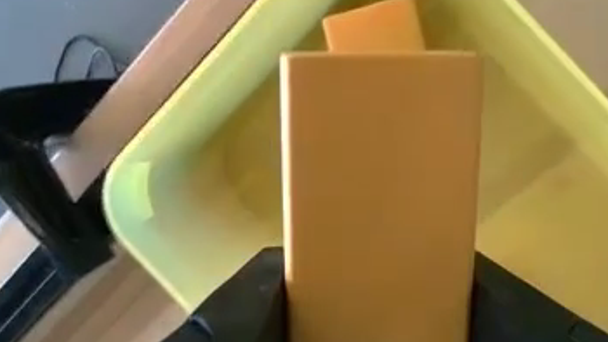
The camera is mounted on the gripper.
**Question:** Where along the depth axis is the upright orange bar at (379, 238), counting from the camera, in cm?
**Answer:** 8.6 centimetres.

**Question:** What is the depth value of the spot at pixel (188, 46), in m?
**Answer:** 0.223 metres.

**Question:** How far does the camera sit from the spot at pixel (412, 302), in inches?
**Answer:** 3.4 inches.

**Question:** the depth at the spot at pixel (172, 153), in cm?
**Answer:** 19.9 centimetres.

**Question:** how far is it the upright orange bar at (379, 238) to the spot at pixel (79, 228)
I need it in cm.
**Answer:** 17.0 centimetres.

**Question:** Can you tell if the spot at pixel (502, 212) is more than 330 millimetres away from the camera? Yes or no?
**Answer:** No.

